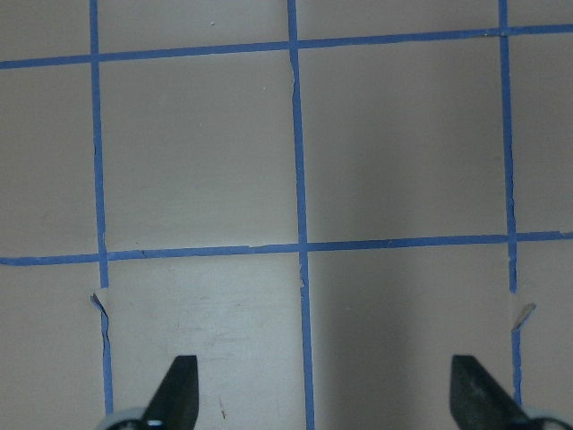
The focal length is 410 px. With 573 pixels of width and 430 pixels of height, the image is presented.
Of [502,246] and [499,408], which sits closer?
[499,408]

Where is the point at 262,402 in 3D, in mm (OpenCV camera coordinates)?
(-33, 224, 492)

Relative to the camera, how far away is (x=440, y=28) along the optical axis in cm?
48.3

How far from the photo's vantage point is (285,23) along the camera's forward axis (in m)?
0.491

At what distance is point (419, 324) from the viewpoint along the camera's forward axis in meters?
0.484

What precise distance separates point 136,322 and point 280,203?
0.225 metres

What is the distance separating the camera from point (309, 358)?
0.490 m

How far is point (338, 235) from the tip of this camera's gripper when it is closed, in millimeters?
333

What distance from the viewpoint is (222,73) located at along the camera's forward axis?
494mm

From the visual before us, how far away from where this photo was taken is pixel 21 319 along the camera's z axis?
1.652ft

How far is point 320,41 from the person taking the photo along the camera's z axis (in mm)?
489

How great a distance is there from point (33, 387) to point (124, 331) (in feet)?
0.439

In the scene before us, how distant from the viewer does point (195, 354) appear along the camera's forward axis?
495mm

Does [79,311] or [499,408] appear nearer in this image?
[499,408]

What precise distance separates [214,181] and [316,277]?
6.55 inches

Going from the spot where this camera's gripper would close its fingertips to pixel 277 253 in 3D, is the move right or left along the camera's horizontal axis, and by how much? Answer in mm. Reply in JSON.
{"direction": "left", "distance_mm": 27}

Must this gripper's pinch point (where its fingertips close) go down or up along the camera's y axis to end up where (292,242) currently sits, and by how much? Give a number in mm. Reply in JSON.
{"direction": "up", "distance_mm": 25}

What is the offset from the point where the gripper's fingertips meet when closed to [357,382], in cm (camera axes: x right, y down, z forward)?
(6.7, 13.9, 32.7)

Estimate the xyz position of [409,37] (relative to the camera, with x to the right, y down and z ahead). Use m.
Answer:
(0.139, -0.207, 0.484)

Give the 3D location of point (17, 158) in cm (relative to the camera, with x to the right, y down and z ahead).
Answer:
(-33.3, -6.9, 50.3)

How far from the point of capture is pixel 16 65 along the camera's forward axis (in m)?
0.503

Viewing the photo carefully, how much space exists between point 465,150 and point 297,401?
355mm

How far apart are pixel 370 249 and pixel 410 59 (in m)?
0.227

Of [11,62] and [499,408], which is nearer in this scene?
[499,408]

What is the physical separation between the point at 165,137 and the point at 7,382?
357 millimetres
